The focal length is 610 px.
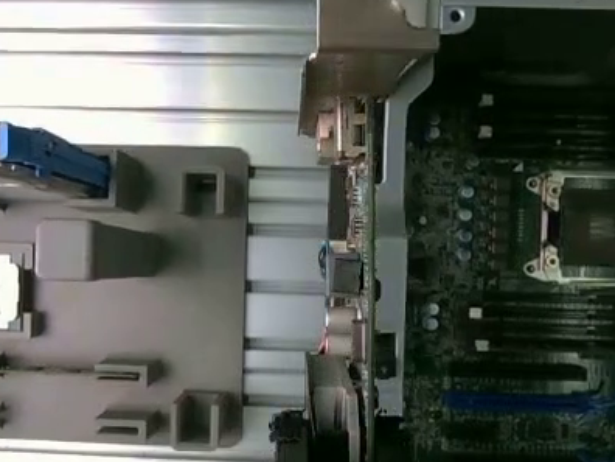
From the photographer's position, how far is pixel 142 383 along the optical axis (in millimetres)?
397

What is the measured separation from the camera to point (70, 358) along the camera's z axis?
423 millimetres

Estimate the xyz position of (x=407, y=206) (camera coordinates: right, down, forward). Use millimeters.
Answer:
(66, -16, 407)

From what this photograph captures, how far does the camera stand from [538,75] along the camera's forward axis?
1.318ft

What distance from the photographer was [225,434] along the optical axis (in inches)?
16.40

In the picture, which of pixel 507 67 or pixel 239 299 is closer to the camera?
pixel 507 67

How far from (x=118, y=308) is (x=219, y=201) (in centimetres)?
11.2

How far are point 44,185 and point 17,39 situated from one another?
0.561 feet

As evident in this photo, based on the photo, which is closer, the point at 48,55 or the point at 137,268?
the point at 137,268

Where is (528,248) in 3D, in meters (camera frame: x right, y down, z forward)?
(0.146, 0.011, 0.403)

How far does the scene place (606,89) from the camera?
40.6 centimetres

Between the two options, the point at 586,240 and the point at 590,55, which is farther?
the point at 586,240

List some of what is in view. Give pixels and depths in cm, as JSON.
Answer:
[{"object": "motherboard", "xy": [555, 346], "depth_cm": 39.9}]

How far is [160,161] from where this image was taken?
42.8cm

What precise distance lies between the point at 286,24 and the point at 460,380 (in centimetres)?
27.1

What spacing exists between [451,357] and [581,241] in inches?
4.49

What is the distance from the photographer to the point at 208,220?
0.42 metres

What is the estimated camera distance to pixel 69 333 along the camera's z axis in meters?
0.42
